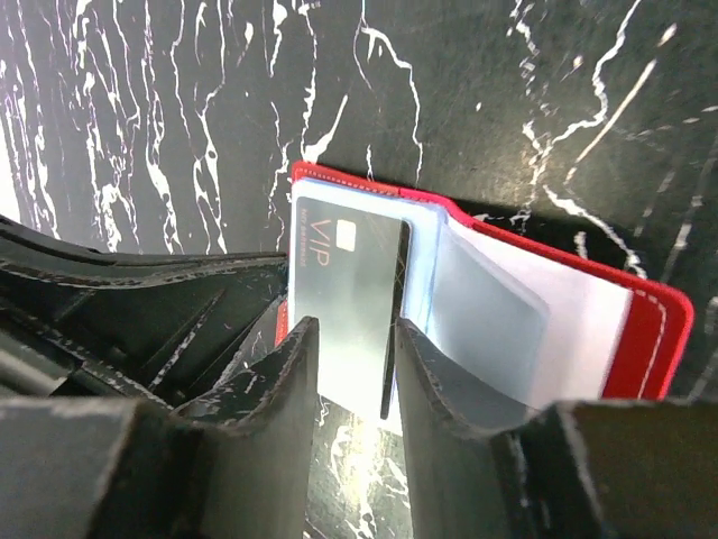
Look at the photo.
> Please tell me whether the card at (348, 281) or the spot at (79, 170) is farther from the camera.
the spot at (79, 170)
> Please tell me whether the spot at (563, 310) or the spot at (450, 413) is farther from the camera.
the spot at (563, 310)
> Please tell me whether the spot at (147, 304) or the spot at (51, 383) is farther from the camera.
the spot at (147, 304)
> How far from the card at (348, 281) is the spot at (147, 304) (inches)?
3.0 inches
> i need the depth for the spot at (495, 91)
(Unit: inches)
5.3 inches
